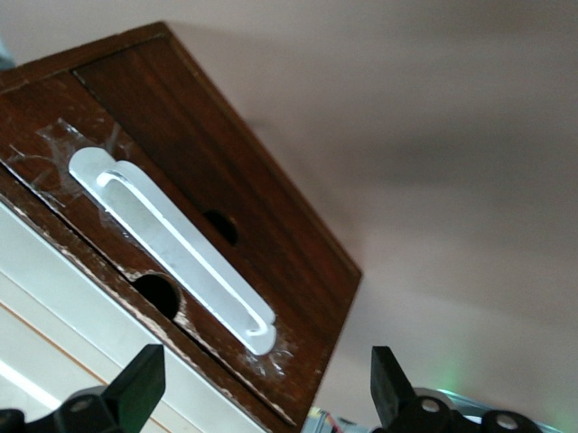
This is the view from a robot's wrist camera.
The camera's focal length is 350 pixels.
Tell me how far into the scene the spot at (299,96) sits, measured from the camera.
approximately 32.5 centimeters
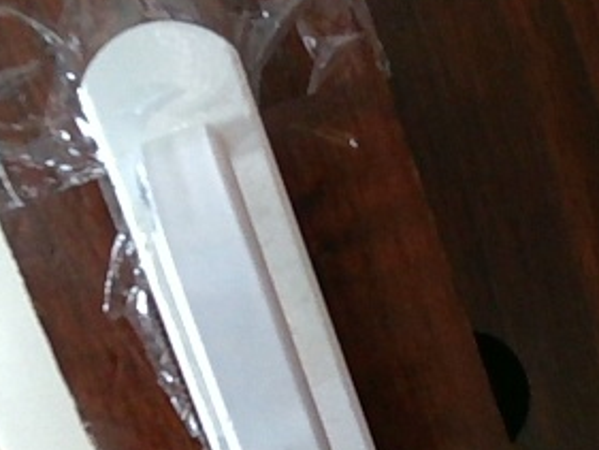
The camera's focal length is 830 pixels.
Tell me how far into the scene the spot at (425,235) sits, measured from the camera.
approximately 16.9 centimeters
